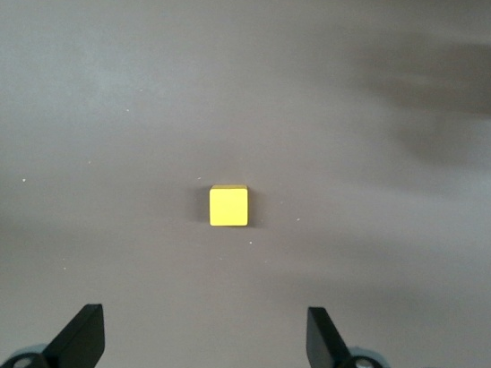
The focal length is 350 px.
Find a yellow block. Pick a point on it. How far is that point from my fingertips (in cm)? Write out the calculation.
Where the fingertips would meet: pixel (208, 315), depth ≈ 16.4 cm
Yellow block: pixel (228, 199), depth ≈ 46.1 cm
Ahead = object depth - fingertip depth = 46.1 - 16.4 = 29.7 cm
Right of the fingertips ≈ 0.6 cm
Down from the fingertips ≈ -4.7 cm
Distance = sqrt(ahead^2 + right^2 + down^2) = sqrt(29.7^2 + 0.6^2 + (-4.7)^2) = 30.1 cm
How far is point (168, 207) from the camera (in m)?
0.515
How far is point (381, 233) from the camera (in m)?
0.504
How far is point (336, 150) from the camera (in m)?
0.493
